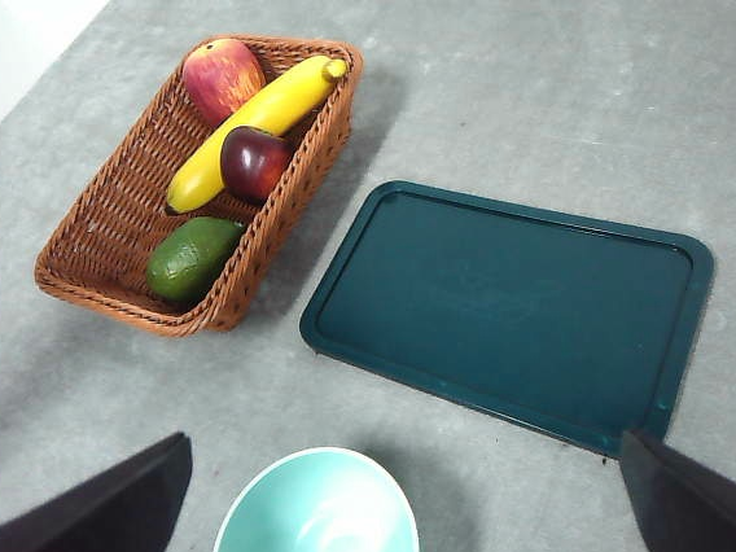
Query: Please identify which of the dark teal tray at (506,312) and the brown wicker basket at (91,253) is nearest the camera.
Result: The dark teal tray.
Query: I'd like to know the width of the plum at (254,161). Roughly is fine.
Result: 5 cm.
Query: What is the real-world size of the dark teal tray at (506,312) at its longest? Roughly is fine.
Result: 27 cm.
